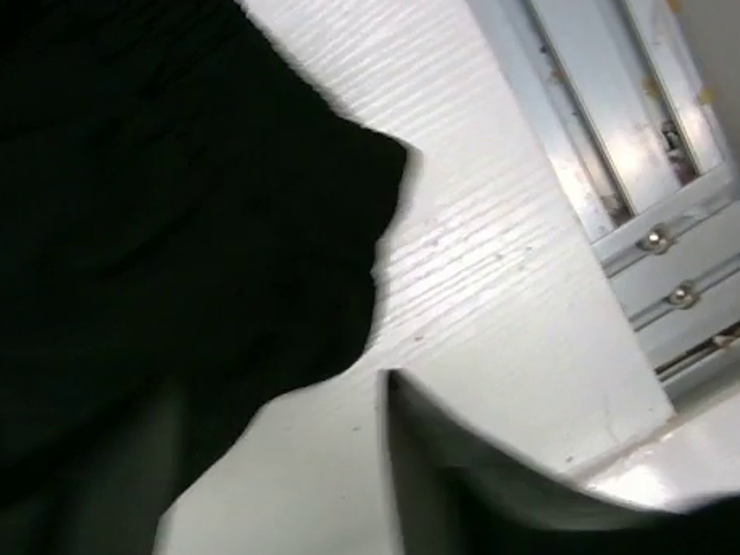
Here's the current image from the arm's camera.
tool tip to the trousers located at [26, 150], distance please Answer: ~12.4 centimeters
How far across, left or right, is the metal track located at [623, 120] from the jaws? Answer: right: 12.9 centimeters
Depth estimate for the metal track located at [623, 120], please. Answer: ~24.4 centimeters
